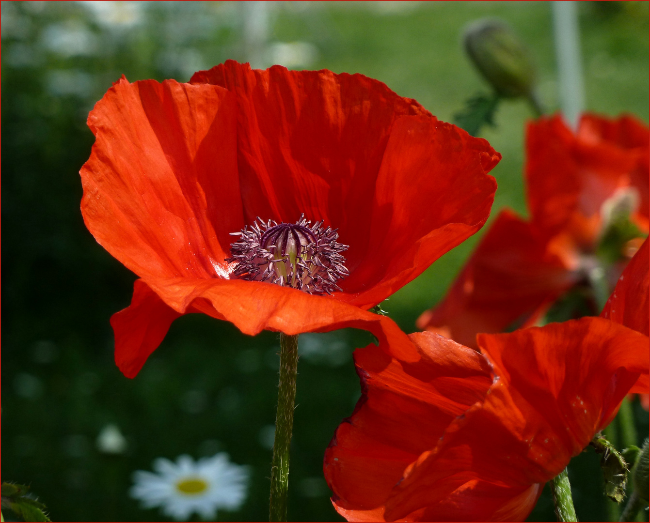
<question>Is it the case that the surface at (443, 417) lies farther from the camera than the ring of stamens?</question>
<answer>No</answer>
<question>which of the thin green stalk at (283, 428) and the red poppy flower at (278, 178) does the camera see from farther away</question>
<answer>The red poppy flower</answer>
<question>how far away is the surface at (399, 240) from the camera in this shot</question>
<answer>~357 millimeters</answer>
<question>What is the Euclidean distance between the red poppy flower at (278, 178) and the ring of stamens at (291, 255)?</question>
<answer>~27 millimeters</answer>
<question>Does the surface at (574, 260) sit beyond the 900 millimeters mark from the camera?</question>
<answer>No</answer>
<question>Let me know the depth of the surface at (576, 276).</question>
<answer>~565 millimeters</answer>
